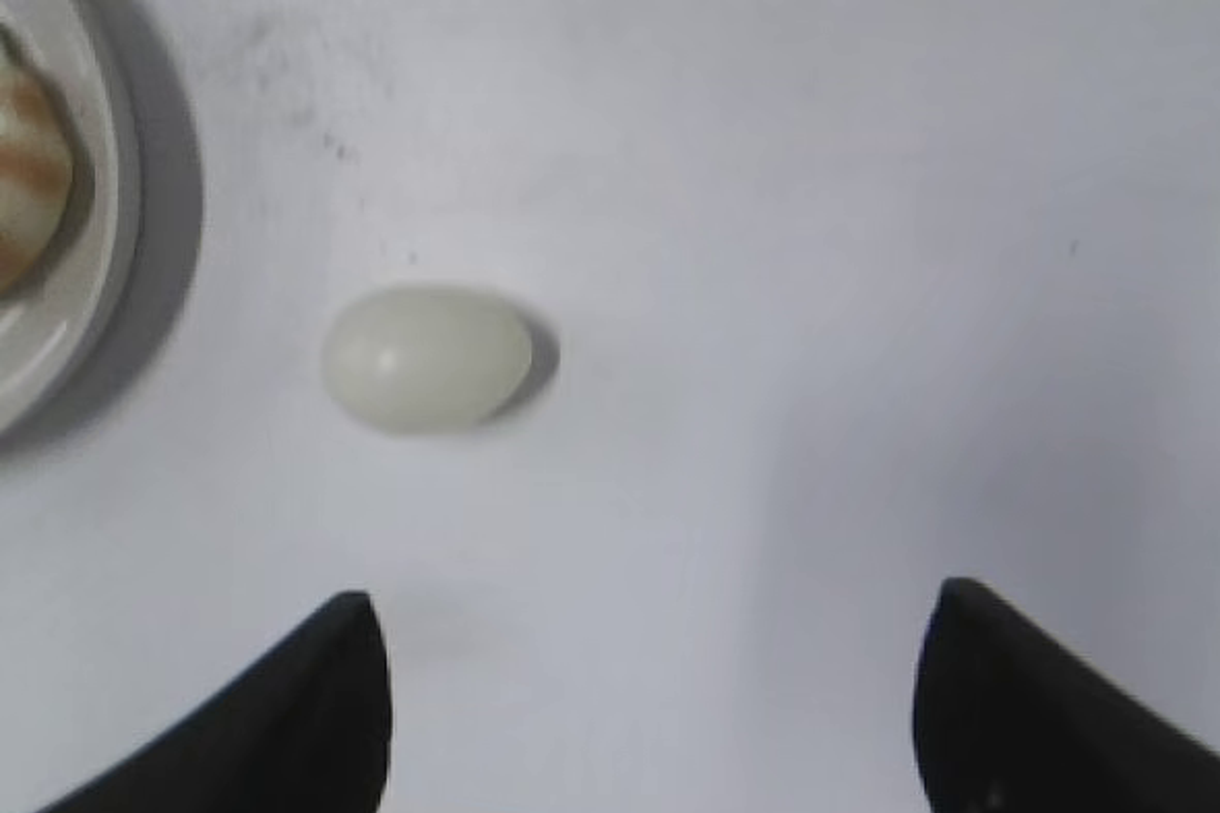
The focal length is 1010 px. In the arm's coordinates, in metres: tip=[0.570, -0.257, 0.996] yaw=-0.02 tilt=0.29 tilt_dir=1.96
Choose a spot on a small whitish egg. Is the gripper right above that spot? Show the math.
Small whitish egg: pixel (420, 360)
Where the gripper would land: (719, 437)
Gap right in the picture: about -0.078 m
Gap up in the picture: about 0.026 m
Picture right, in the arm's axes = (cos(yaw), sin(yaw)) = (cos(-0.02), sin(-0.02)) = (1.000, -0.020)
Picture up, in the arm's axes = (-sin(yaw), cos(yaw)) = (0.020, 1.000)
Move = gap right * picture right + gap up * picture up = -0.078 * (1.000, -0.020) + 0.026 * (0.020, 1.000) = (-0.077, 0.028) m
Target = tip + move = (0.570, -0.257) + (-0.077, 0.028) = (0.493, -0.229) m
Length of the move = sqrt((-0.077)^2 + 0.028^2) = 0.082 m
Lined up (within 0.02 m)? 0.082 >= 0.02, so no
